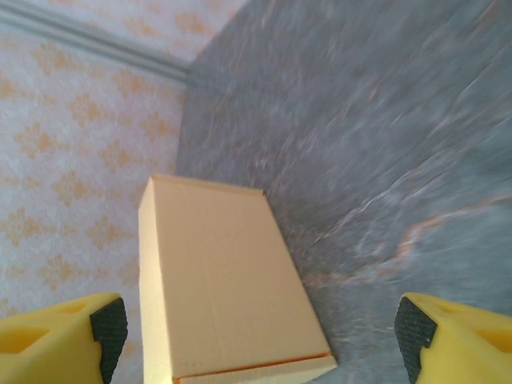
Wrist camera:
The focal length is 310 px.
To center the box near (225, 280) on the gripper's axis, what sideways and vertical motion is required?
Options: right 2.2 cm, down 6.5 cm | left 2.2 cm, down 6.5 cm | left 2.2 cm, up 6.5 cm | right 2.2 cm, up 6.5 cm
left 2.2 cm, down 6.5 cm
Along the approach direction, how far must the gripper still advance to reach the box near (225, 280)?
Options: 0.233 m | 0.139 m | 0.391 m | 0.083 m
0.083 m
